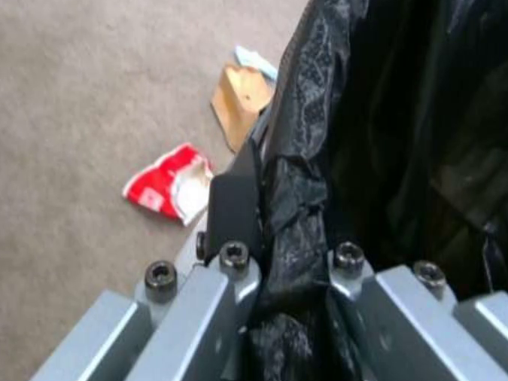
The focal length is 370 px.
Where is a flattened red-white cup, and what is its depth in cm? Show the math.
Position in the image: (173, 182)
Edges: (150, 210), (205, 158)
Size in the image = sqrt((205 - 150)**2 + (210 - 158)**2) = 76 px
Actual size ~ 12.6 cm
Distance from the camera = focal length * actual size / size in the image = 370 * 12.6 / 76 = 61.3 cm
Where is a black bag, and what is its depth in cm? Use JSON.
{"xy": [445, 87], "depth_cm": 17.4}
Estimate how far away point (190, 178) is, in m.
0.62
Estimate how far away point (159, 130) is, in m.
0.73
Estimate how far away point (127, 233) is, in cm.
56.7
